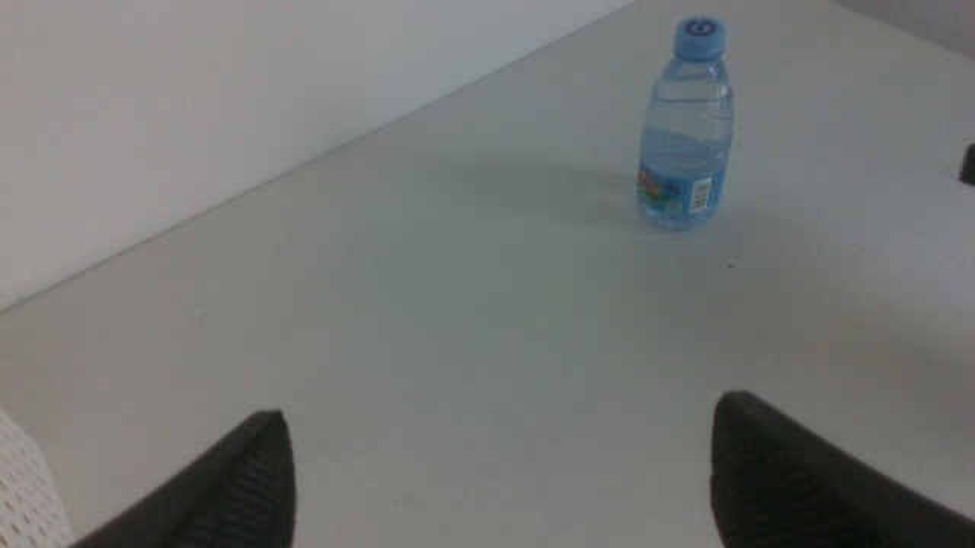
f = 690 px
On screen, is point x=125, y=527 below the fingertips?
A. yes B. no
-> A.
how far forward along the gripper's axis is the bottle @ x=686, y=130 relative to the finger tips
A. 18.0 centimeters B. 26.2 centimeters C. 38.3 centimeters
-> C.
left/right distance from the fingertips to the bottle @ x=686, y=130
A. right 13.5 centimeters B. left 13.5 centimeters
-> A.
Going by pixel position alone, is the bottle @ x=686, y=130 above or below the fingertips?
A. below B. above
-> B.
